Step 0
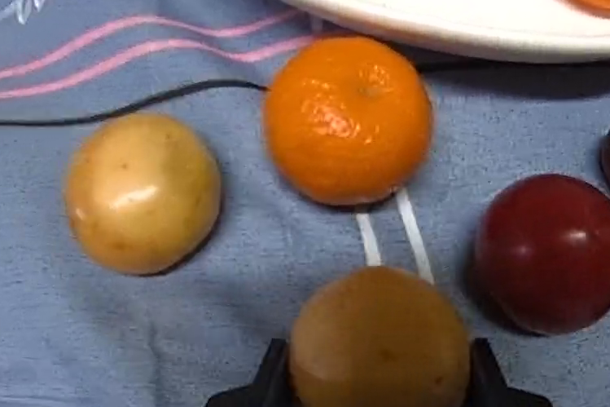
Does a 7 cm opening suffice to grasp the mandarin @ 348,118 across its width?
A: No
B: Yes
B

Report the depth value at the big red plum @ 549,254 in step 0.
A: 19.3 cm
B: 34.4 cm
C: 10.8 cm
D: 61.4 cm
C

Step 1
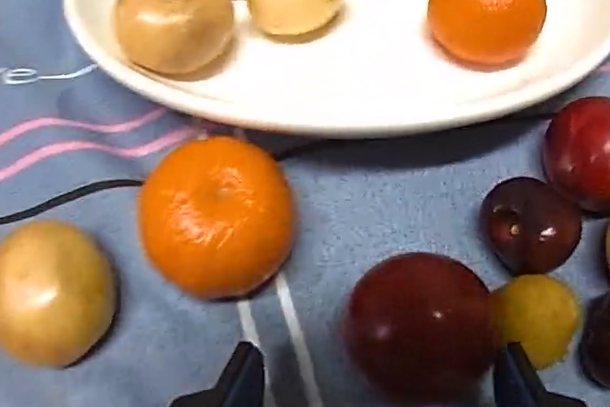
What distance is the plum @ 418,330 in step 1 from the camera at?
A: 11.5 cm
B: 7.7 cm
A

